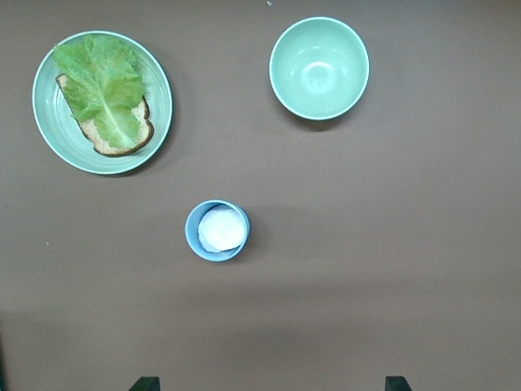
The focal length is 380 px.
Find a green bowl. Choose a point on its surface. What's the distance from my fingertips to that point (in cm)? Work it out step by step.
Where the fingertips would meet: at (274, 385), depth ≈ 16.4 cm
Green bowl: at (318, 63), depth ≈ 55.3 cm
Forward = object depth - fingertip depth = 55.3 - 16.4 = 38.9 cm
Right of the fingertips ≈ 3.9 cm
Down from the fingertips ≈ -32.0 cm
Straight-line distance = √(forward² + right² + down²) = √(38.9² + 3.9² + (-32.0)²) = 50.5 cm
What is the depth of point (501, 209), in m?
0.589
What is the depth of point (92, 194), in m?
0.583
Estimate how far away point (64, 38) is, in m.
0.557
